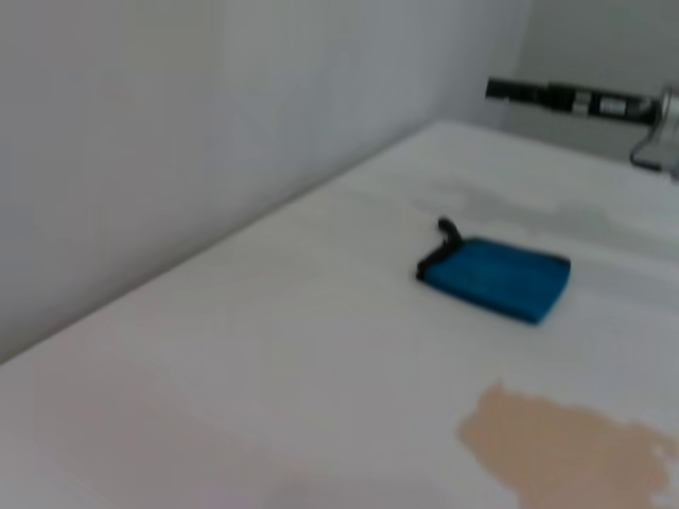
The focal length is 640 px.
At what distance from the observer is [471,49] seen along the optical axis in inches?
40.34

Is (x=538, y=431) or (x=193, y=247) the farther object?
(x=193, y=247)

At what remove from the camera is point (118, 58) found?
44.2 centimetres

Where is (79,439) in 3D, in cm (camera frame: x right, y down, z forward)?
(-14.5, 10.5, 37.5)

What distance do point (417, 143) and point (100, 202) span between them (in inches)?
20.20

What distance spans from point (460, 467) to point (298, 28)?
0.430 meters

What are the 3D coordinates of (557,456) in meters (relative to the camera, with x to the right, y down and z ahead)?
(0.138, 0.123, 0.400)

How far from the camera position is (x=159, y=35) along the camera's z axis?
1.544 feet

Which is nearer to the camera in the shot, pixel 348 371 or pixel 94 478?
pixel 94 478

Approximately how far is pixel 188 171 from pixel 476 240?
0.280 meters

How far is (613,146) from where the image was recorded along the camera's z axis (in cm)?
122.0

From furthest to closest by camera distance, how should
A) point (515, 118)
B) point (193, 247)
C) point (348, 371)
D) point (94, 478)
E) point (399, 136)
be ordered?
point (515, 118)
point (399, 136)
point (193, 247)
point (348, 371)
point (94, 478)

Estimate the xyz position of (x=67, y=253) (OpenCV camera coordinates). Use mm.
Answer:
(-191, -2, 470)

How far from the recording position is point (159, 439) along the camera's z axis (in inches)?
14.95

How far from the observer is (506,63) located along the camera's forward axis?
1206 millimetres

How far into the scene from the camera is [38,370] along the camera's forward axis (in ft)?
1.384

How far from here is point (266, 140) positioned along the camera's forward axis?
0.636 meters

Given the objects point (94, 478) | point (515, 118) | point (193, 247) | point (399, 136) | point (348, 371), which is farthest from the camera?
point (515, 118)

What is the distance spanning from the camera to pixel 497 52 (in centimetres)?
113.7

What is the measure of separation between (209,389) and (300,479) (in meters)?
0.091

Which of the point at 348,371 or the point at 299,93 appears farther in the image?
the point at 299,93

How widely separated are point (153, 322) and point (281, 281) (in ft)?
0.377

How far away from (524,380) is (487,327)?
6.3 cm
